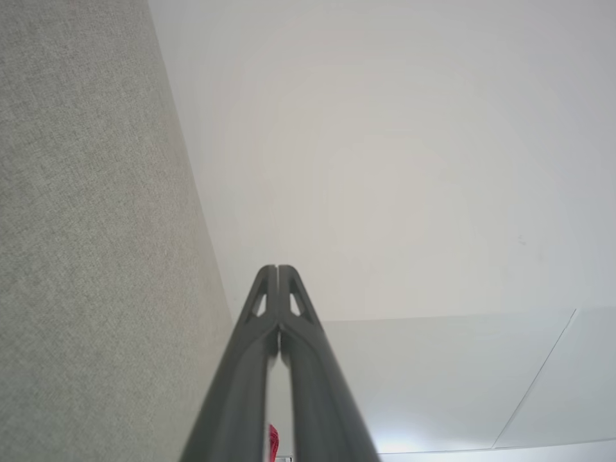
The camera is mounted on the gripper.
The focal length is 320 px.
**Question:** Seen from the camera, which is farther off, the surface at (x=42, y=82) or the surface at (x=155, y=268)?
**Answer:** the surface at (x=155, y=268)

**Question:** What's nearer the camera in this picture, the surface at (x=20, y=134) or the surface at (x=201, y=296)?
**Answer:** the surface at (x=20, y=134)

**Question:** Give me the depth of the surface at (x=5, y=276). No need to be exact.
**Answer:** around 131 millimeters

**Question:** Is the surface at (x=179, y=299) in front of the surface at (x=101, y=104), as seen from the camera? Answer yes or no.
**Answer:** no

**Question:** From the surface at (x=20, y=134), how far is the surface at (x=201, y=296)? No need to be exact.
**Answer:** around 257 millimeters

